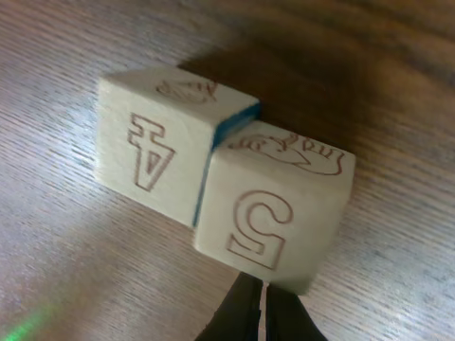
The plain cream cube at (279,179) width?

3.0 centimeters

How far away from the viewer does the plain cream cube at (279,179) sit?

6.4 centimeters

